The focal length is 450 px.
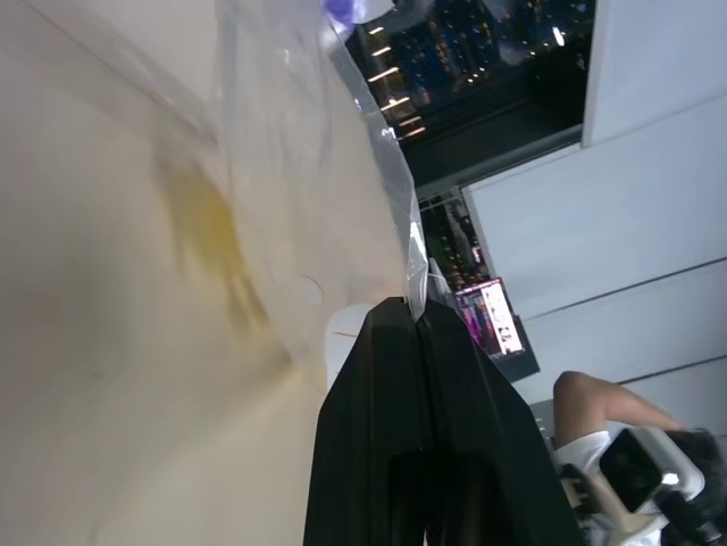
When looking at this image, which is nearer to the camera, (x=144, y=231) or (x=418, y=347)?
(x=418, y=347)

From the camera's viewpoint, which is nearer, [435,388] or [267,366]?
[435,388]

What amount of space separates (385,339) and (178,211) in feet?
0.466

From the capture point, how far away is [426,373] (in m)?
0.070

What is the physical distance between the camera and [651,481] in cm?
24.8

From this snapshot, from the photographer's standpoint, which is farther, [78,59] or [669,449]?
[669,449]

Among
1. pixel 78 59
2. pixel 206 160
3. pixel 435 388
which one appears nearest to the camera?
pixel 435 388

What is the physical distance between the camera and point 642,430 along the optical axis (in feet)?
0.909

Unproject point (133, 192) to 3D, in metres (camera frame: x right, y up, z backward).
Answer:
(-0.084, 0.031, -0.165)

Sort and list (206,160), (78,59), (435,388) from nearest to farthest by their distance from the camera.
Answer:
(435,388) < (78,59) < (206,160)

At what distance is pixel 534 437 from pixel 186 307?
0.145 m

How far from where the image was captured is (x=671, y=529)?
0.801 ft

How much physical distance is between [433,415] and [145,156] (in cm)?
16.4

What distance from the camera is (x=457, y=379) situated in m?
0.066

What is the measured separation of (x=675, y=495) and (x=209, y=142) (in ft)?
1.030

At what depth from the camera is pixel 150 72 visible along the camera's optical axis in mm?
197

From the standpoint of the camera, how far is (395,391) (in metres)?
0.066

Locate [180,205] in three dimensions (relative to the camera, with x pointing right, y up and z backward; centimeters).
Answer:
(-7.6, 3.0, -18.9)

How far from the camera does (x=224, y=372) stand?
0.596 feet

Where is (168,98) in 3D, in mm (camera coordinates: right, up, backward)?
(-88, 82, -204)

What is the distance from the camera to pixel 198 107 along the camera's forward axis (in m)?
0.227

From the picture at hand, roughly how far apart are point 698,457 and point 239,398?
0.303 meters
